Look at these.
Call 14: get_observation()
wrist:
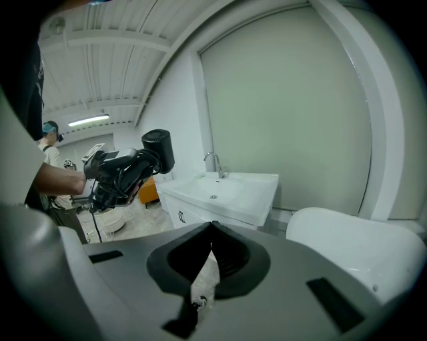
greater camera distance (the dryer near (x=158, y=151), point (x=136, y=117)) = point (x=136, y=117)
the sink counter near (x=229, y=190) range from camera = 83.4 cm
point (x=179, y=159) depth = 146.6 cm
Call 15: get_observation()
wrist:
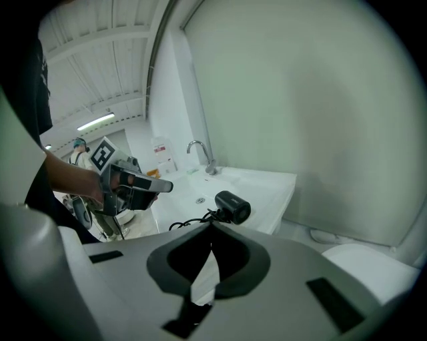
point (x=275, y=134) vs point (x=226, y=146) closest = point (x=275, y=134)
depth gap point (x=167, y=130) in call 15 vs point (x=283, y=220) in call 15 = 85.4 cm
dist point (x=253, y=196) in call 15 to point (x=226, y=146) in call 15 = 48.4 cm
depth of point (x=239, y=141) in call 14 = 94.5 cm
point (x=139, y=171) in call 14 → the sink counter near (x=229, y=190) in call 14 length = 73.1 cm
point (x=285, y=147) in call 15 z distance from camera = 43.9 cm
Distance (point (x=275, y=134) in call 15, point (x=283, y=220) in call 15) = 54.1 cm
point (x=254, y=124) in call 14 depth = 80.6 cm
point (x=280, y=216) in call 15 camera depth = 25.0 cm
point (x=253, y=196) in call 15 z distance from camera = 40.1 cm
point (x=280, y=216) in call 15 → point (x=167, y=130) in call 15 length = 163.1 cm
